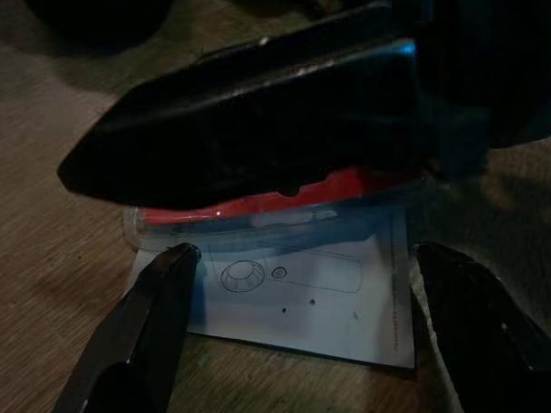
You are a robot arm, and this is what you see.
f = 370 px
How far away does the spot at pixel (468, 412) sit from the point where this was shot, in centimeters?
8.0 cm.
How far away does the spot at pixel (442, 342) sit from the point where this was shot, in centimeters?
9.0 cm.
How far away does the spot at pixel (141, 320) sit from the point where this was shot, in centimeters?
7.1 cm.
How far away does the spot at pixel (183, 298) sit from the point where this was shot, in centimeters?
9.0 cm.
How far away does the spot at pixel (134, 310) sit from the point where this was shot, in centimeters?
7.4 cm.
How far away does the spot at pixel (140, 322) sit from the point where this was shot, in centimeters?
7.1 cm.
